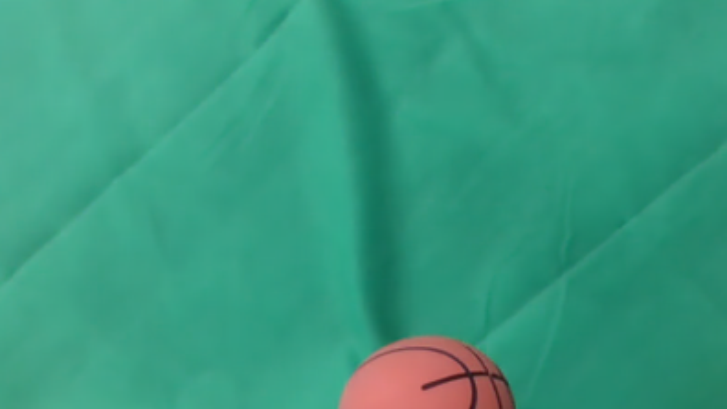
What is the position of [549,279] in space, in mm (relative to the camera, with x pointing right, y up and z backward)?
(87, -35, -383)

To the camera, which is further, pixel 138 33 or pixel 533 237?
pixel 138 33

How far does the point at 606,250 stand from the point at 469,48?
11.5 centimetres

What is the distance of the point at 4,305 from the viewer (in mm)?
433

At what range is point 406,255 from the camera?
395 millimetres

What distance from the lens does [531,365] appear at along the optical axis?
1.264ft

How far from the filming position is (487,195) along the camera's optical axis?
1.274 ft

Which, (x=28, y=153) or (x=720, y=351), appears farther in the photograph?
(x=28, y=153)

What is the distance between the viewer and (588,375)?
1.248ft

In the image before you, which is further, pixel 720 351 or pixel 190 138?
pixel 190 138

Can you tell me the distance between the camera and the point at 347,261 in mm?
400

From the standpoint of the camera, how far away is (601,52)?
378 mm

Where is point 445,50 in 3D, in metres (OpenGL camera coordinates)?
(0.039, 0.073, -0.391)

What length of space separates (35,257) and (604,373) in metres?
0.283

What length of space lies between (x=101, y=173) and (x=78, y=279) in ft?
0.177

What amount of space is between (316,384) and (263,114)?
133 millimetres

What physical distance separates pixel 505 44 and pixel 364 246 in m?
0.117

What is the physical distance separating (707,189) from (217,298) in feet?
0.783

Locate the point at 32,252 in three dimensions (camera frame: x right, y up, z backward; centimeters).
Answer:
(-16.3, -2.4, -43.0)

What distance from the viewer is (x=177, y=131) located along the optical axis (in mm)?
416

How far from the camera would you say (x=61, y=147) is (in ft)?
1.399
